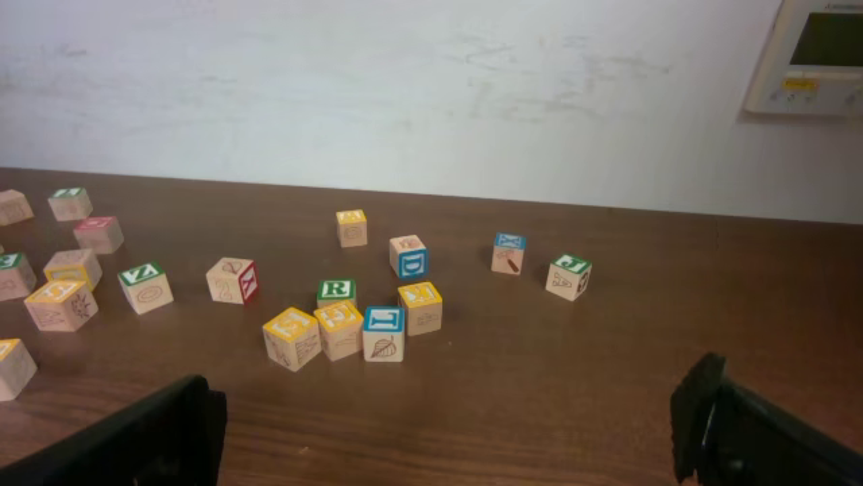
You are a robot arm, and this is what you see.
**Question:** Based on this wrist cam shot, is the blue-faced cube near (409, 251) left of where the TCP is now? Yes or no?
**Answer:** yes

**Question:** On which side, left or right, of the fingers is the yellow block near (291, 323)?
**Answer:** left

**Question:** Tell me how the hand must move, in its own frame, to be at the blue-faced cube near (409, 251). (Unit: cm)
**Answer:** 2.1 centimetres left, 11.9 centimetres down and 32.2 centimetres forward.

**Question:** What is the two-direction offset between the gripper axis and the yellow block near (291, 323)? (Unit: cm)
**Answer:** 10.5 centimetres left and 12.3 centimetres down.

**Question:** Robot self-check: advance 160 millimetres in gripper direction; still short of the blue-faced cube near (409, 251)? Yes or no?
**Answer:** yes

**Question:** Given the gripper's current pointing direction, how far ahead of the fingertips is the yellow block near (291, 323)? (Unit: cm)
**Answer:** 20.4 centimetres forward.

